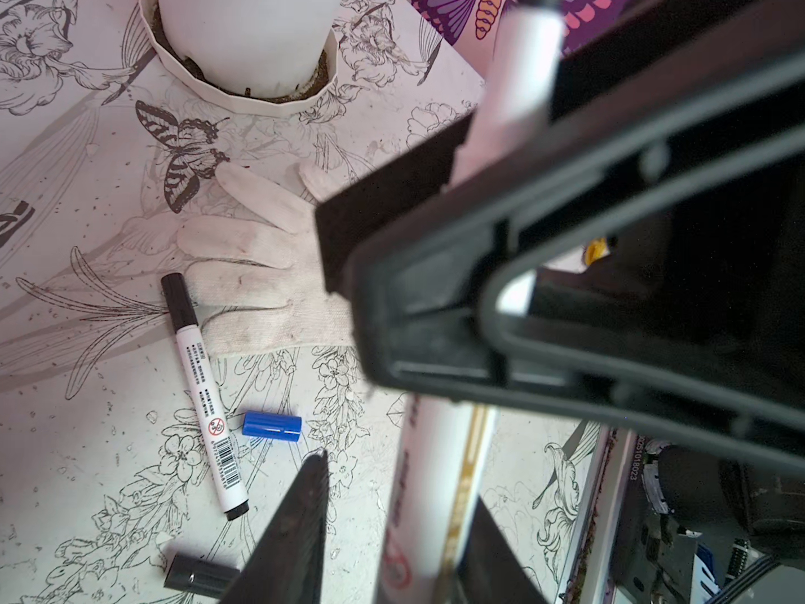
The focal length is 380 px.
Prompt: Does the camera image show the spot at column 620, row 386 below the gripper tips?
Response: no

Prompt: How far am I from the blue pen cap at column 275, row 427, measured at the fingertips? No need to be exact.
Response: approx 16cm

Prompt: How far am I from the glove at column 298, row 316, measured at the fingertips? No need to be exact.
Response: approx 18cm

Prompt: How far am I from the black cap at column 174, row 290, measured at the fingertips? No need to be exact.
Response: approx 19cm

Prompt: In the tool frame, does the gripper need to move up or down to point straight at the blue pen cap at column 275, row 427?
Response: down

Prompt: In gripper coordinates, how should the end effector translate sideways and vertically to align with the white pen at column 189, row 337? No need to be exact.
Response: left: 12cm, down: 5cm

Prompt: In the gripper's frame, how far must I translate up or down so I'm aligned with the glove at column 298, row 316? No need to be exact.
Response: down: 7cm

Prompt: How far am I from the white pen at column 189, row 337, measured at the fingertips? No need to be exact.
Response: approx 18cm

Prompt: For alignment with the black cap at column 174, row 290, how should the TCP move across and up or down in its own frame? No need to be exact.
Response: left: 13cm, down: 3cm

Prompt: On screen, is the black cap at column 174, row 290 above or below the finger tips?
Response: above

